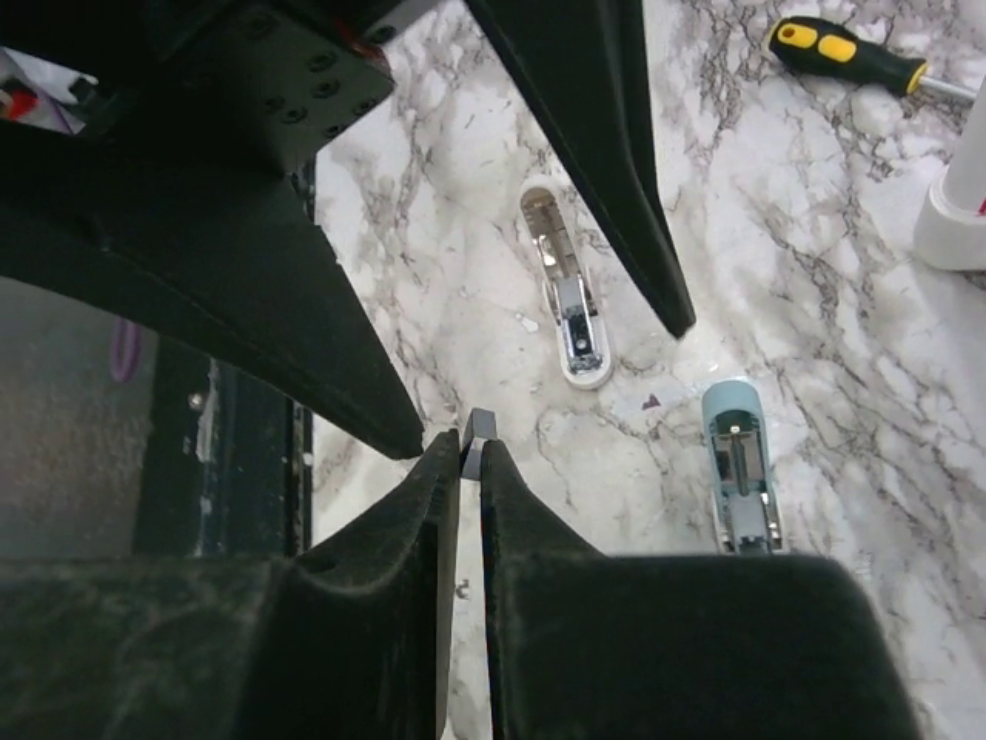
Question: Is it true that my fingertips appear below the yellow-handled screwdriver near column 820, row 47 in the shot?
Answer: Yes

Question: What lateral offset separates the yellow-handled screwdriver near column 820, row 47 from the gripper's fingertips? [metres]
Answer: 0.185 m to the right

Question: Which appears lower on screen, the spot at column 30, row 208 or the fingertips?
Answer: The fingertips

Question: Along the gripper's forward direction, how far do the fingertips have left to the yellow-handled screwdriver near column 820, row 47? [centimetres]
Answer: About 26.8 cm

